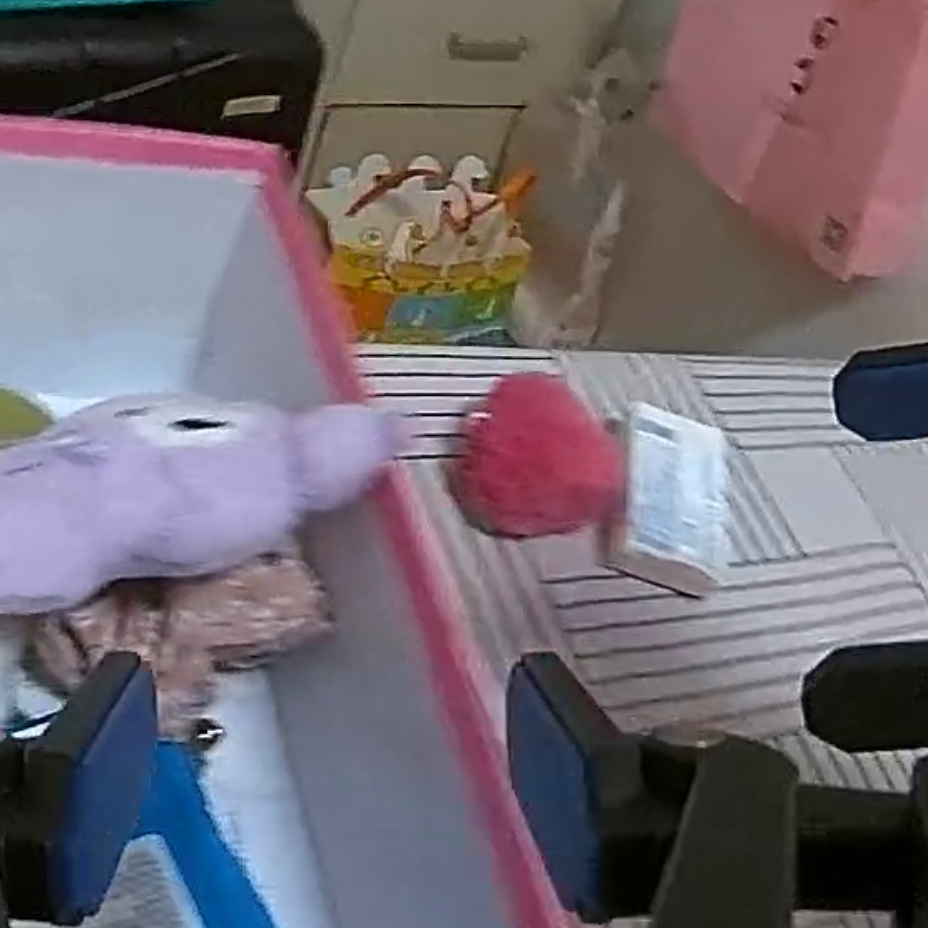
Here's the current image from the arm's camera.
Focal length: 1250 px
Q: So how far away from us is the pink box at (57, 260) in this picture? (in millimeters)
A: That's 383mm.
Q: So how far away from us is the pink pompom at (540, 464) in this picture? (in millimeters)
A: That's 425mm.
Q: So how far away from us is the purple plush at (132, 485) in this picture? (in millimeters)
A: That's 275mm.
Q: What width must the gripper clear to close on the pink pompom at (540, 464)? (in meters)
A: Something like 0.059m.
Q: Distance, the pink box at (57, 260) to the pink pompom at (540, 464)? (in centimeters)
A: Estimated: 17.6cm.
